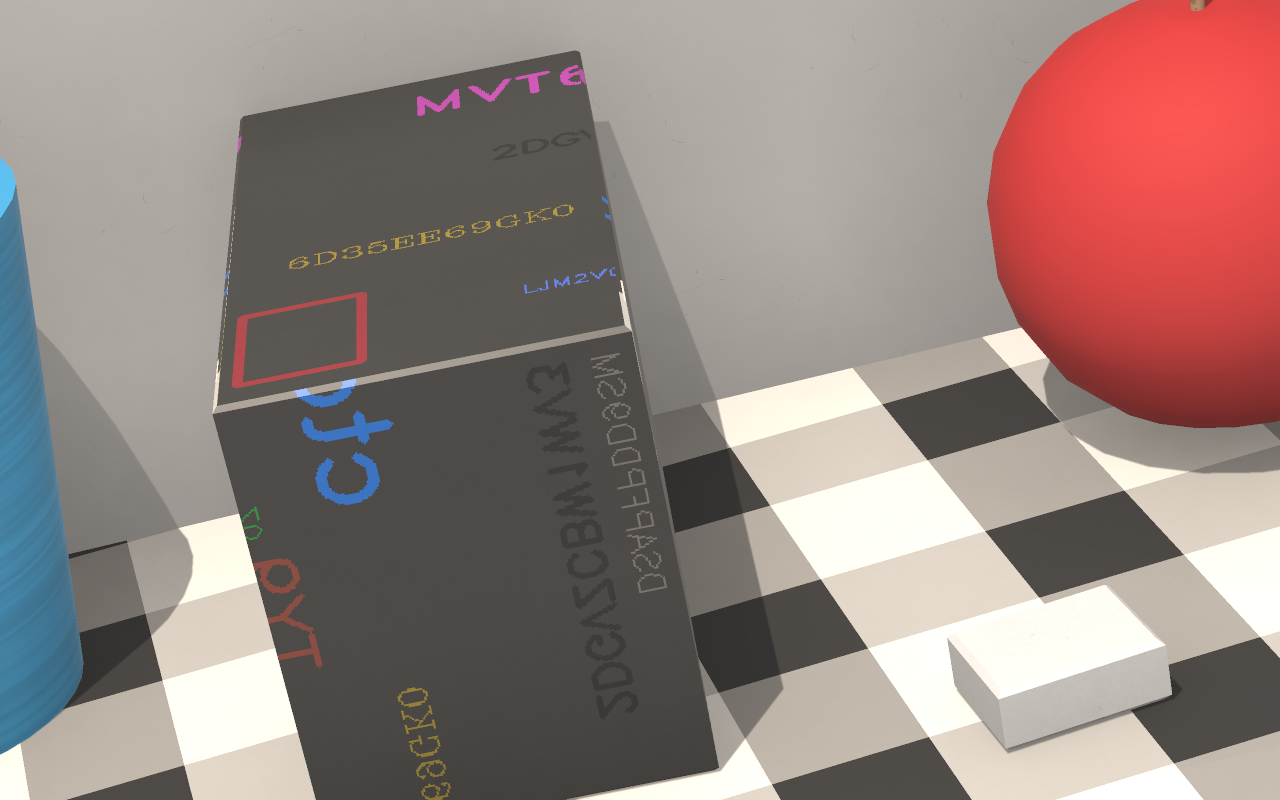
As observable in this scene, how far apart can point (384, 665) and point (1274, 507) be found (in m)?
0.159

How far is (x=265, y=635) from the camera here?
57.3cm

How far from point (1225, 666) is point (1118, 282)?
0.071 meters

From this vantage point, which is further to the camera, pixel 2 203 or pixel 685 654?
pixel 2 203

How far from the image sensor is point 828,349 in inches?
24.55

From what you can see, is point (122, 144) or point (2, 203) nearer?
point (2, 203)

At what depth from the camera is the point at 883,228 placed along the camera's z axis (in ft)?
2.017

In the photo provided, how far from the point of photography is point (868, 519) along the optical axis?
1.874 feet

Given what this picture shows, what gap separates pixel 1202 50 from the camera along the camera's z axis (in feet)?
1.780

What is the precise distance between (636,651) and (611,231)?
6.6 cm

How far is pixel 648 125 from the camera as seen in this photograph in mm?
598

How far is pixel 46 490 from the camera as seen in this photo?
54.9cm

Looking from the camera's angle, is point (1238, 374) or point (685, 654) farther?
point (1238, 374)

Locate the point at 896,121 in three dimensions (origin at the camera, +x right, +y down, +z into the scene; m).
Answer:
(0.048, -0.053, 0.606)

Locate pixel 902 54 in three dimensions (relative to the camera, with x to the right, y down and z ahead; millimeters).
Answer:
(49, -65, 601)

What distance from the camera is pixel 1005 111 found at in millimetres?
609

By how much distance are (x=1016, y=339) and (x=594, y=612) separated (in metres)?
0.160

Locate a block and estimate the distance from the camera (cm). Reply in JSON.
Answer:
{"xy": [1059, 666], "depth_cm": 49.6}
